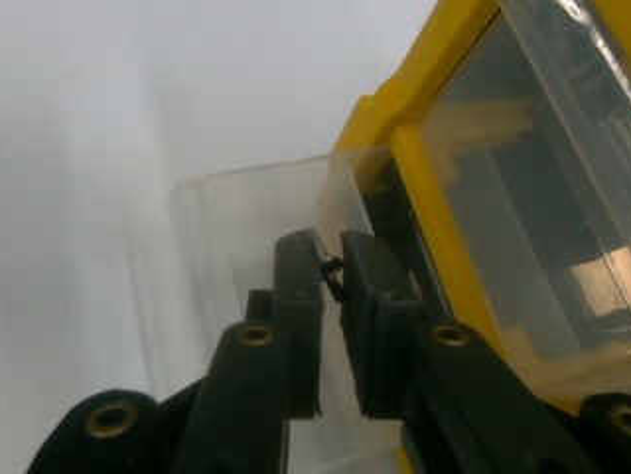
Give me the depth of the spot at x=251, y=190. 19.3 cm
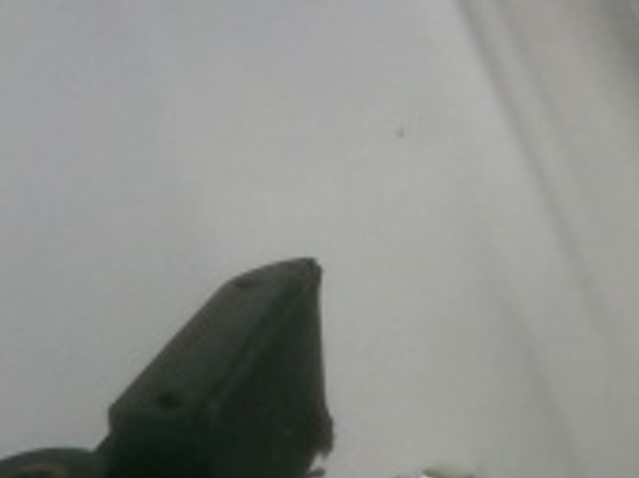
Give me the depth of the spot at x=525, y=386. 17.4 cm
